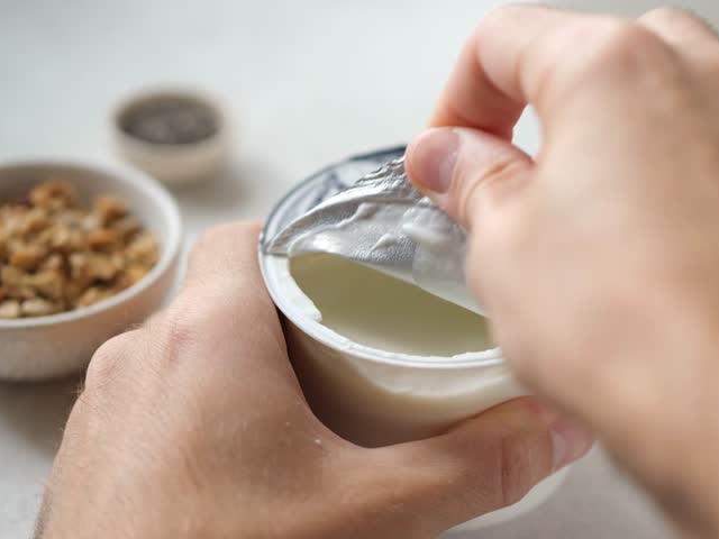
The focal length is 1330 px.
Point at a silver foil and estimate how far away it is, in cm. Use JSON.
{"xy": [385, 234], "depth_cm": 43.1}
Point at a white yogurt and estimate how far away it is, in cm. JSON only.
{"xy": [384, 309], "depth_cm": 47.2}
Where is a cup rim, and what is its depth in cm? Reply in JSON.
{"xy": [331, 335], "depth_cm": 42.2}
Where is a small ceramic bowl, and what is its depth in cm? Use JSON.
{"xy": [167, 133], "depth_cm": 64.7}
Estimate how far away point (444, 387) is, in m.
0.418
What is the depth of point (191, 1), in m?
0.822
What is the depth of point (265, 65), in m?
0.757
